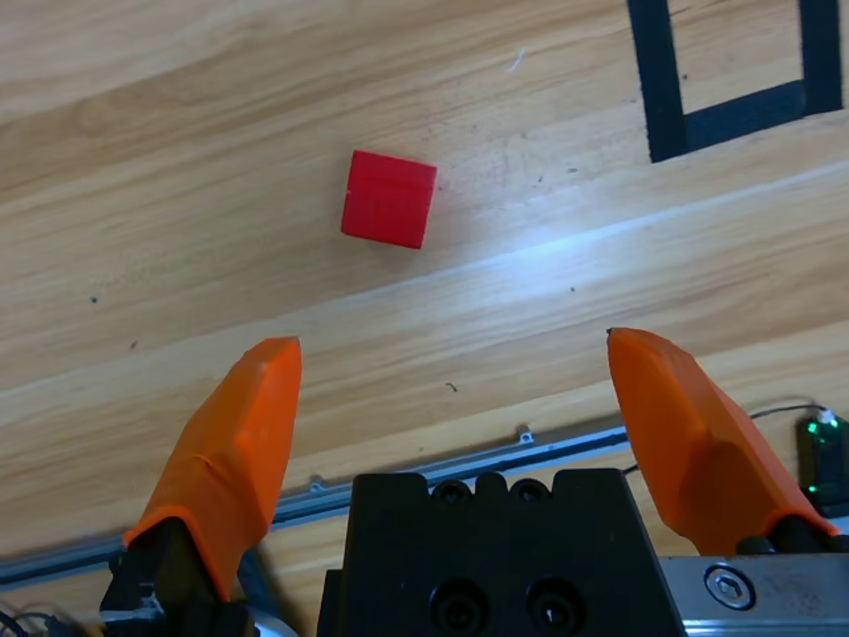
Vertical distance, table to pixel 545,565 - 23.9 cm
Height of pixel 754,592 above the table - 23.9 cm
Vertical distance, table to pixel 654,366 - 18.7 cm
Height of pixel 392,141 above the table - 0.0 cm
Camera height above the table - 29.4 cm
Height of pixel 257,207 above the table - 0.0 cm
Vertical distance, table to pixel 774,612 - 24.2 cm
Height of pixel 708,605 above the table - 24.1 cm
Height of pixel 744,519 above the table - 21.9 cm
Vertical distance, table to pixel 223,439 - 20.8 cm
